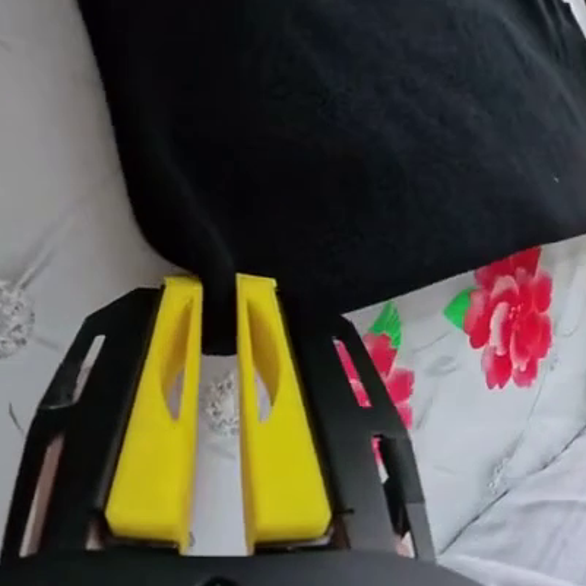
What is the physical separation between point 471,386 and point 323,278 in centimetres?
12.9

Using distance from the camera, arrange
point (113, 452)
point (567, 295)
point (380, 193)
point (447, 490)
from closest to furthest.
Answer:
point (113, 452) → point (380, 193) → point (447, 490) → point (567, 295)

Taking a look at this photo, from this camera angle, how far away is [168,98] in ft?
0.476

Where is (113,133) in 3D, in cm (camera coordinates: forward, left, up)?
(13.7, 6.7, 6.1)

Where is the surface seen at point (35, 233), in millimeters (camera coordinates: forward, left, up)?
(124, 89, 21)

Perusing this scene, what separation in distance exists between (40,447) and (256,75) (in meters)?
0.155

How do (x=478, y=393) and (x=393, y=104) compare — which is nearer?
(x=393, y=104)

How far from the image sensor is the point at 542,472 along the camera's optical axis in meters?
0.275

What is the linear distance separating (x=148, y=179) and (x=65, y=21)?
77 millimetres

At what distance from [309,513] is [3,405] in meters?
0.117

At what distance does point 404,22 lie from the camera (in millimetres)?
203

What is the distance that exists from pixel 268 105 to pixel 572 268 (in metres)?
0.294

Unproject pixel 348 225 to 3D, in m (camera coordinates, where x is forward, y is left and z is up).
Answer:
(0.179, -0.025, 0.029)

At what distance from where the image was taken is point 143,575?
47mm

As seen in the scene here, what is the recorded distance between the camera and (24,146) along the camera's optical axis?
0.120 meters

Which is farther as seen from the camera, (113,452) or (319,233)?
(319,233)

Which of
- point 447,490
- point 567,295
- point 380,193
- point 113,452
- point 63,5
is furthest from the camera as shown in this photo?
point 567,295

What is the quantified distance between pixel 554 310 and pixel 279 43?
0.904ft

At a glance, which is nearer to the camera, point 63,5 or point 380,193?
point 63,5

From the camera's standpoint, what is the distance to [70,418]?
0.070 meters

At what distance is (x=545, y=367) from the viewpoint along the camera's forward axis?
28.1 centimetres

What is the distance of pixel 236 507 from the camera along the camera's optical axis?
162mm

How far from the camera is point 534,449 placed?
273 millimetres
